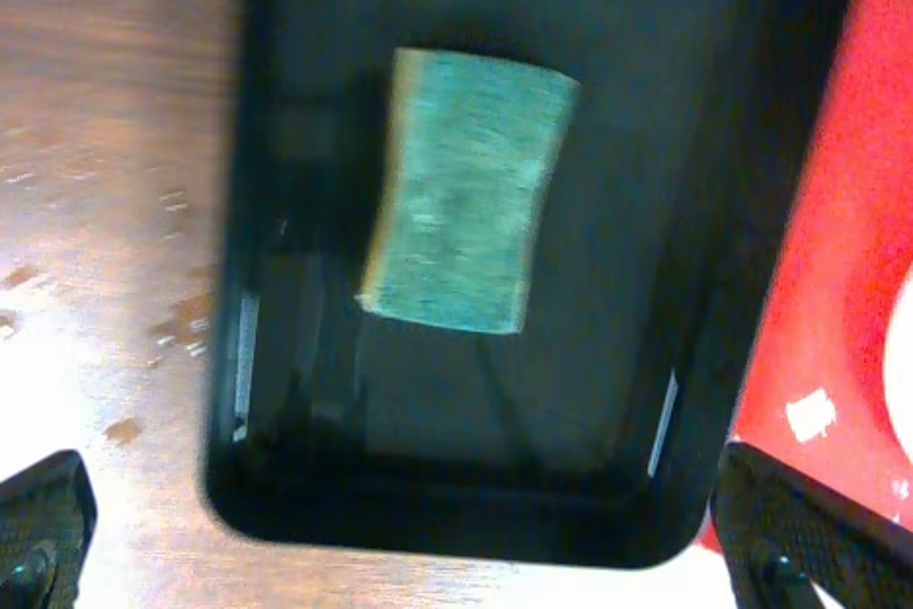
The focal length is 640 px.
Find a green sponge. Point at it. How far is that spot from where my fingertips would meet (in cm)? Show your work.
Where the fingertips would meet: at (402, 483), depth ≈ 9.5 cm
Green sponge: at (463, 190), depth ≈ 21.9 cm
Forward = object depth - fingertip depth = 21.9 - 9.5 = 12.4 cm
Right of the fingertips ≈ 2.0 cm
Down from the fingertips ≈ -5.7 cm
Distance = √(forward² + right² + down²) = √(12.4² + 2.0² + (-5.7)²) = 13.8 cm
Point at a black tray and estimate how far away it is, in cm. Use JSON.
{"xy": [309, 453], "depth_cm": 26.7}
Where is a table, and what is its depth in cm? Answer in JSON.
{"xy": [14, 278], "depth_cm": 24.3}
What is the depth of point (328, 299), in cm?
25.2
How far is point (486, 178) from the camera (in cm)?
21.8
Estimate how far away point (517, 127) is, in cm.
21.5
